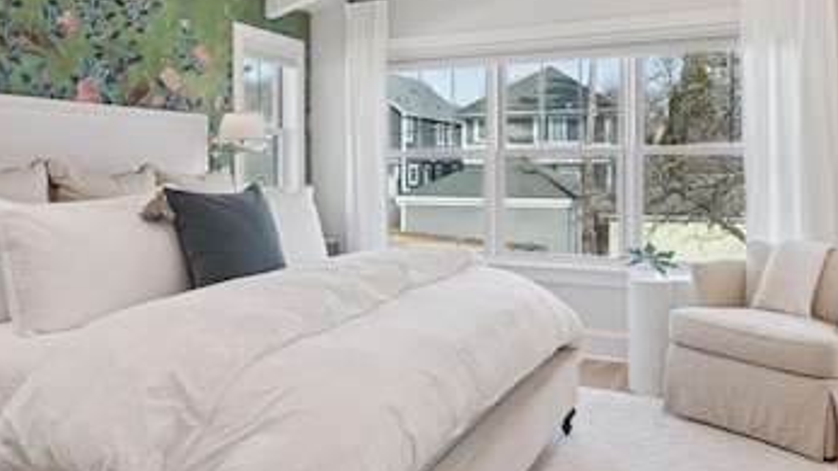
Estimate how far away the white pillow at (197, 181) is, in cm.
337.9
